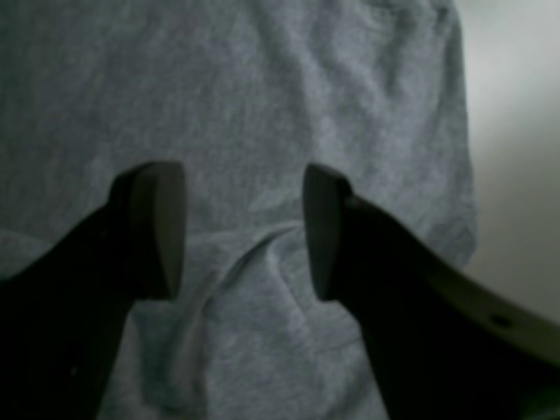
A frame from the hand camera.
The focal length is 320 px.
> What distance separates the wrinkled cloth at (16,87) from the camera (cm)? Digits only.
15.6
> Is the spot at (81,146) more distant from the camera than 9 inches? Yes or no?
No
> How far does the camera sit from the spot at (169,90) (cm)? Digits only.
18.3
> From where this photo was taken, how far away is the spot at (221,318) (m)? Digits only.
0.190
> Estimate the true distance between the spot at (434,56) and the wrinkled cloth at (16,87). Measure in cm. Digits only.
27.0
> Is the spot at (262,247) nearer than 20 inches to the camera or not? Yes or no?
Yes
